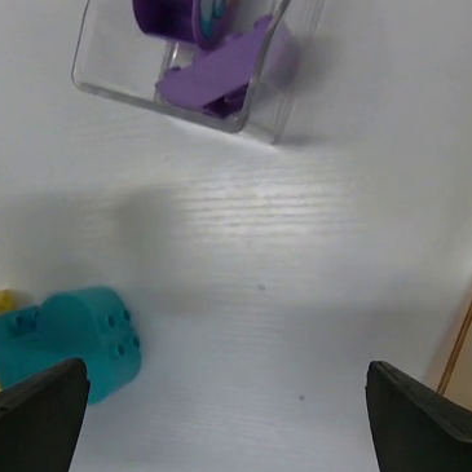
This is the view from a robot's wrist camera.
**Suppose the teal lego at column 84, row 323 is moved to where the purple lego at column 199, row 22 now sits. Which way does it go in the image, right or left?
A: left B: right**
B: right

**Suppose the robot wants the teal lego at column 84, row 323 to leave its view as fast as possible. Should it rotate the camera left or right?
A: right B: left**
A: right

